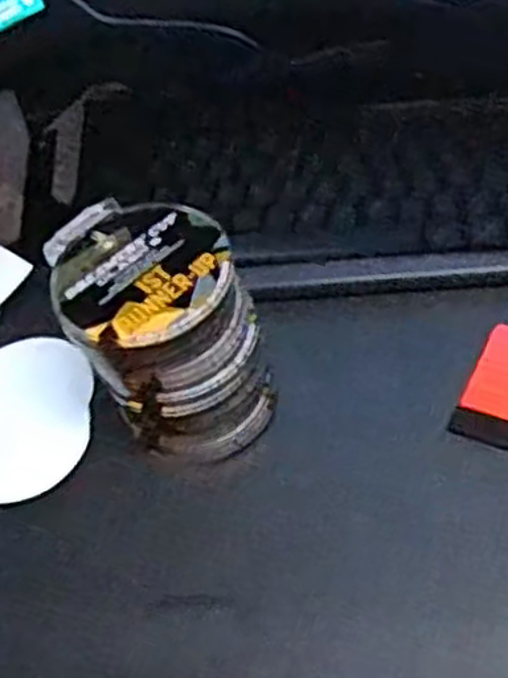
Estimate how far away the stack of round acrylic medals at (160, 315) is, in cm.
40.8
